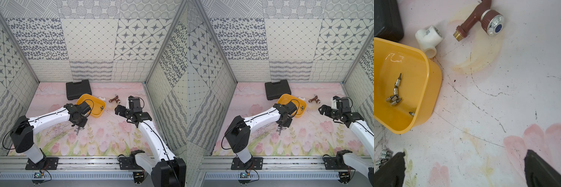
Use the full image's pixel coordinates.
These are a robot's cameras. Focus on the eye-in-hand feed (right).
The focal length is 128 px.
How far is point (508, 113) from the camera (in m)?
0.23
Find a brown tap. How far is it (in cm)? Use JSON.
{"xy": [481, 17], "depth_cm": 24.1}
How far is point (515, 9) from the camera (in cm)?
24.8
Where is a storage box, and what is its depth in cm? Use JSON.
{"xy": [434, 84], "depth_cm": 26.4}
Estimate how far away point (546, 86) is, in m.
0.21
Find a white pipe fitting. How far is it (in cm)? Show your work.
Position in the image: (429, 40)
Edge pixels: (423, 29), (436, 51)
Size in the image = √((436 - 423)² + (51 - 29)²) = 26 px
Actual size ≈ 6.0 cm
Depth = focal length · actual size / size in the image = 128 · 6.0 / 26 = 29.5 cm
